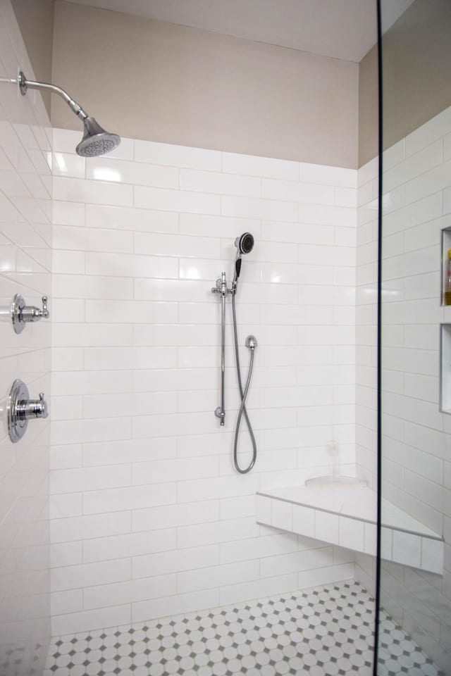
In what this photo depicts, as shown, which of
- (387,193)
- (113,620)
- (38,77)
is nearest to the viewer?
(387,193)

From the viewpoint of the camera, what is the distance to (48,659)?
1465 mm

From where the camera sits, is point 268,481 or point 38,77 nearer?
point 38,77

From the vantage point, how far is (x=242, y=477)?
5.95ft

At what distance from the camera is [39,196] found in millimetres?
1353

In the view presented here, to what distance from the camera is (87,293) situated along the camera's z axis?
1.62 meters

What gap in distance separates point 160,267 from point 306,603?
1800 mm

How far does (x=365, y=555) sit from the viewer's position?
1879 mm

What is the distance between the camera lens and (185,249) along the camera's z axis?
5.68 feet

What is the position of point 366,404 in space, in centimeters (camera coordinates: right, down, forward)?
(75, 35, 192)

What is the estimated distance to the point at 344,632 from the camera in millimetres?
1613

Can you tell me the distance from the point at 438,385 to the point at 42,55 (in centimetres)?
181

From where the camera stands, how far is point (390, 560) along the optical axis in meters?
0.80

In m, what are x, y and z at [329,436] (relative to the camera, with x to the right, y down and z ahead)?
(0.56, 0.53, 1.95)

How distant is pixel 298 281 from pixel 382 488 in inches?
49.0

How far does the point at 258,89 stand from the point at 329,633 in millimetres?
2608

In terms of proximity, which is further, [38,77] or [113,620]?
[113,620]

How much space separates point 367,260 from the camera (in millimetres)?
1911

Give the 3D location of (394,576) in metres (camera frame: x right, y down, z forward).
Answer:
(0.37, 0.52, 0.79)

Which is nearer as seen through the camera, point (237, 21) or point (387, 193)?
point (387, 193)

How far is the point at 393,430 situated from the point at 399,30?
88 cm

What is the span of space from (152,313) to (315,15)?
1.60 metres

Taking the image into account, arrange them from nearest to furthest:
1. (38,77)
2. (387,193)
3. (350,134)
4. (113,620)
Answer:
(387,193) → (38,77) → (113,620) → (350,134)
